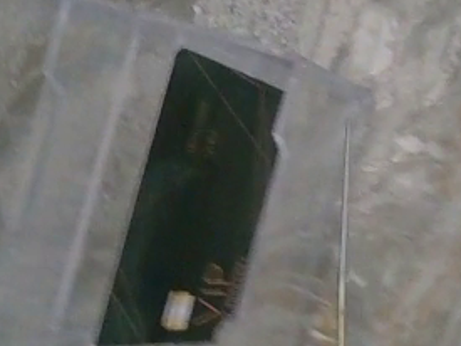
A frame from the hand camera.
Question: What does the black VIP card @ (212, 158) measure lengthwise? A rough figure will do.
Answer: Maybe 84 mm.

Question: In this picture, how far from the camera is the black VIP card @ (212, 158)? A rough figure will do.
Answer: I'd estimate 196 mm.

